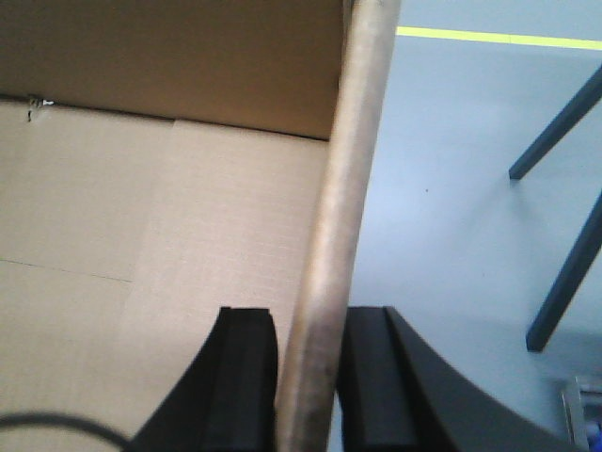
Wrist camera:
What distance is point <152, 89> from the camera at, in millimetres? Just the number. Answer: 298
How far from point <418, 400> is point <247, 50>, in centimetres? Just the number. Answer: 21
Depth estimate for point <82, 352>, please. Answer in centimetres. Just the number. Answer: 30
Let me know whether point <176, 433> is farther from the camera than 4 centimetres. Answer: yes
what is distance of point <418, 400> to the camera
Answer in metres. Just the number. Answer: 0.08
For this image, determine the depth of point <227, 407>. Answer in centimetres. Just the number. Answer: 8
